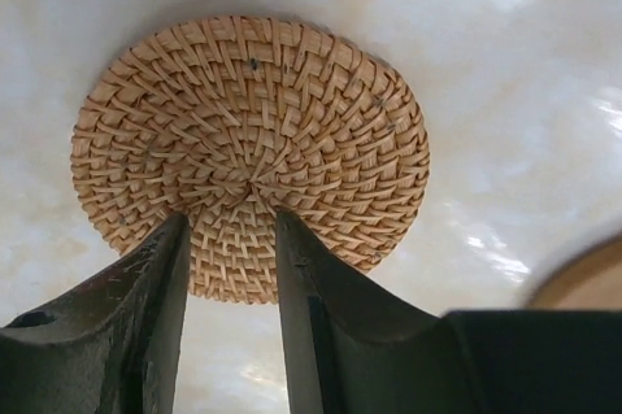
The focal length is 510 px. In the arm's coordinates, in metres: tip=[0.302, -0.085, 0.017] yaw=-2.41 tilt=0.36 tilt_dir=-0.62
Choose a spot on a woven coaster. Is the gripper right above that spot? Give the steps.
Woven coaster: pixel (229, 118)
Where the gripper would land: (234, 214)
Error right in the picture ≈ -0.002 m
Error up in the picture ≈ 0.031 m
Picture right, in the arm's axes = (cos(yaw), sin(yaw)) = (cos(-2.41), sin(-2.41)) = (-0.744, -0.668)
Picture up, in the arm's axes = (-sin(yaw), cos(yaw)) = (0.668, -0.744)
Move = error right × picture right + error up × picture up = -0.002 × (-0.744, -0.668) + 0.031 × (0.668, -0.744) = (0.022, -0.022) m
Target = tip + move = (0.302, -0.085) + (0.022, -0.022) = (0.324, -0.107) m
Length of the move = √(0.022² + (-0.022)²) = 0.031 m
Lined up (within 0.02 m)? 0.031 ≥ 0.02, so no
